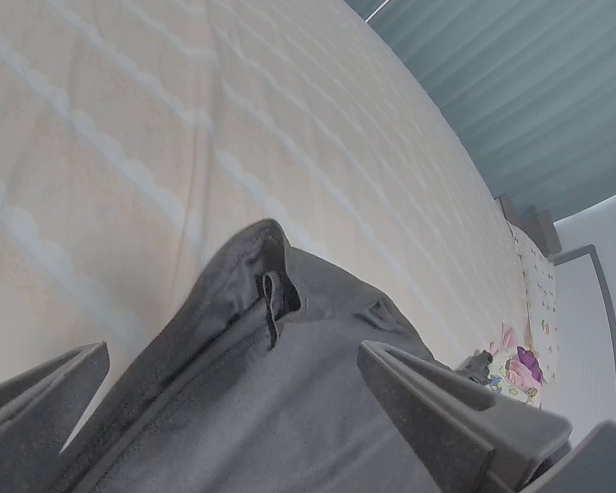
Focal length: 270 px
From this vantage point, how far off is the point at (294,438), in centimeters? 17 cm
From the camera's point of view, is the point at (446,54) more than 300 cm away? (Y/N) N
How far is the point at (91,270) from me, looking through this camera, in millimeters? 117 mm
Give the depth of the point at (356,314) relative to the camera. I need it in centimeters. 25 cm
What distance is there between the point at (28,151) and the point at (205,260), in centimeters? 14 cm
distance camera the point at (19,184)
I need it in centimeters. 9 cm
